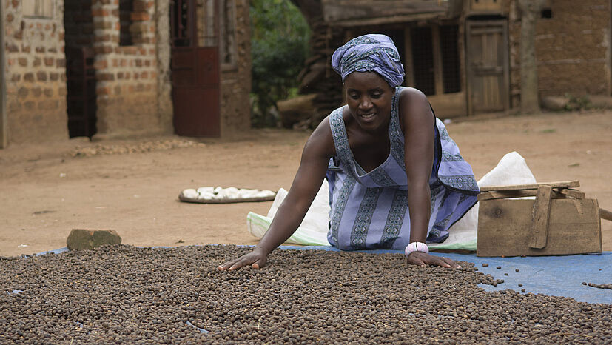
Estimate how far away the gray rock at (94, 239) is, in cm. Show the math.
Opposite edges: (66, 239), (121, 239)
Real span: about 31.1 cm
Span in the image = 121 - 66 = 55 px
Focal length: about 700 px
Depth = focal length * real span / span in the image = 700 * 31.1 / 55 = 395.8 cm
